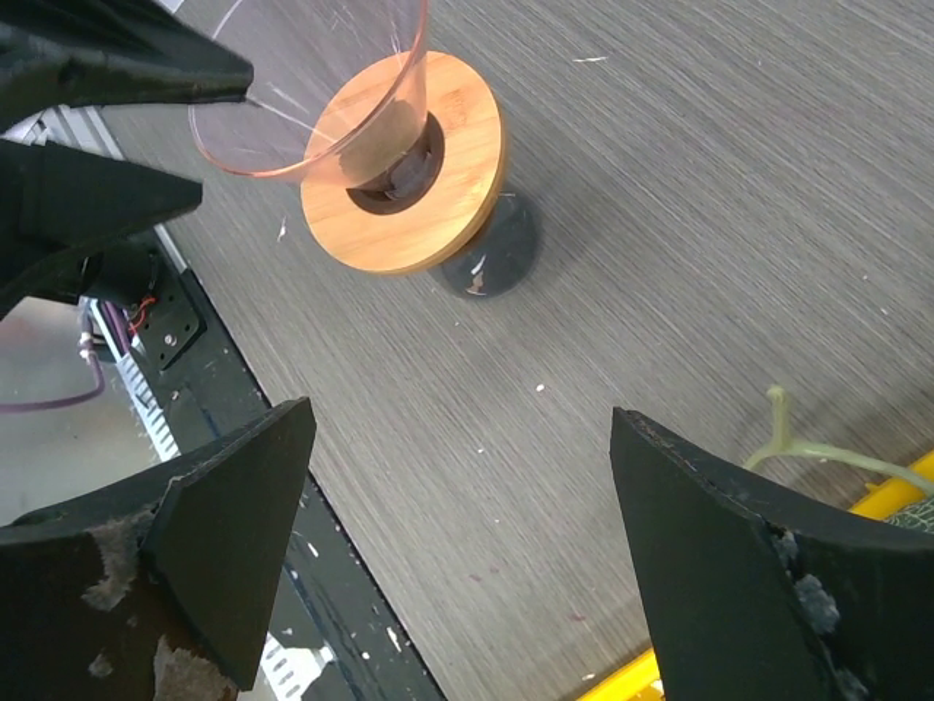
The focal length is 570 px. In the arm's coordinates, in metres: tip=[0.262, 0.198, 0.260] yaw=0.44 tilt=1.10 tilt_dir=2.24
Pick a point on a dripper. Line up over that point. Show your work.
Dripper: pixel (402, 167)
Going straight down, the gripper lands at: (614, 441)
Error right in the picture ≈ -0.071 m
Error up in the picture ≈ 0.127 m
Picture right, in the arm's axes = (cos(yaw), sin(yaw)) = (cos(0.44), sin(0.44)) = (0.905, 0.426)
Picture up, in the arm's axes = (-sin(yaw), cos(yaw)) = (-0.426, 0.905)
Move = error right · picture right + error up · picture up = -0.071 · (0.905, 0.426) + 0.127 · (-0.426, 0.905) = (-0.118, 0.085) m
New position = tip + move = (0.262, 0.198) + (-0.118, 0.085) = (0.144, 0.283) m
Length of the move = √((-0.118)² + 0.085²) = 0.145 m
Lined up before moving (within 0.02 m)? 0.145 ≥ 0.02, so no
